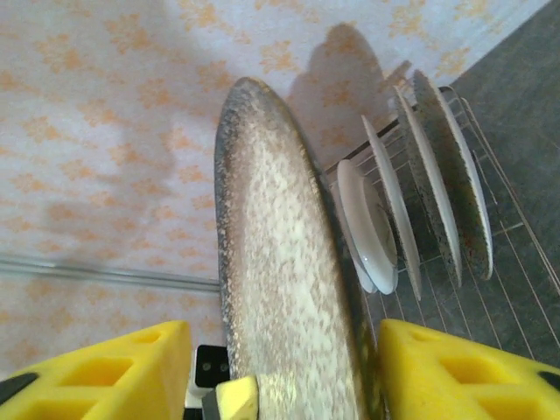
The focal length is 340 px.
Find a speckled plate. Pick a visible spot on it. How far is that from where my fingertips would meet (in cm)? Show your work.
Where the fingertips would meet: at (284, 335), depth ~ 9.3 cm
Speckled plate: at (426, 174), depth ~ 32.2 cm
Ahead = object depth - fingertip depth = 32.2 - 9.3 = 22.9 cm
Right of the fingertips ~ 13.5 cm
Down from the fingertips ~ -6.6 cm
Total distance = sqrt(ahead**2 + right**2 + down**2) = sqrt(22.9**2 + 13.5**2 + (-6.6)**2) = 27.4 cm
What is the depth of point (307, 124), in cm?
60.5
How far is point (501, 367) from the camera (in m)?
0.066
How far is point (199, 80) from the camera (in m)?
0.499
